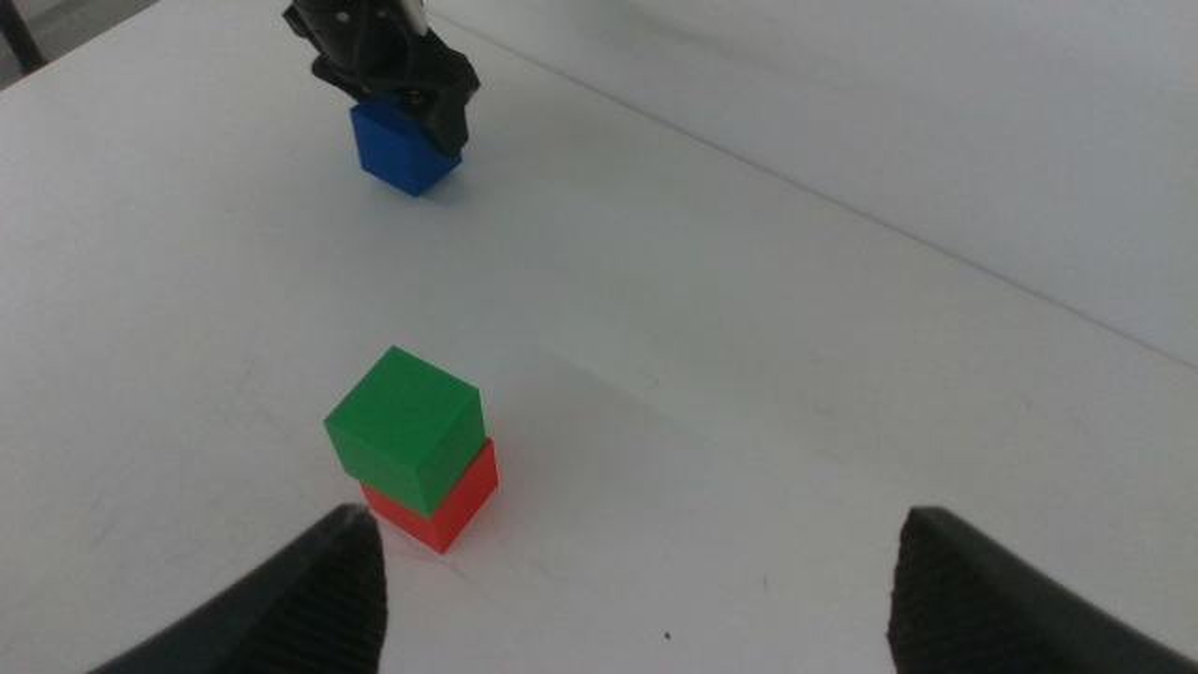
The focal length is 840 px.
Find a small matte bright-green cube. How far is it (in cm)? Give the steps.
Pixel: (405, 429)
Edge pixels: (354, 387), (463, 470)
Size in the image = sqrt((463 - 354)^2 + (470 - 387)^2) = 137 px
Physical size ≈ 6.7 cm
Distance = focal length * physical size / size in the image = 840 * 6.7 / 137 = 41.1 cm
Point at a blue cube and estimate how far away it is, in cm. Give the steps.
Pixel: (401, 158)
Edge pixels: (351, 110), (435, 182)
Size in the image = sqrt((435 - 351)^2 + (182 - 110)^2) = 111 px
Physical size ≈ 7.2 cm
Distance = focal length * physical size / size in the image = 840 * 7.2 / 111 = 54.5 cm
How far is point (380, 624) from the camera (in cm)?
11.6
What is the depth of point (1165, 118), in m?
0.458
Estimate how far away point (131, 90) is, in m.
0.662
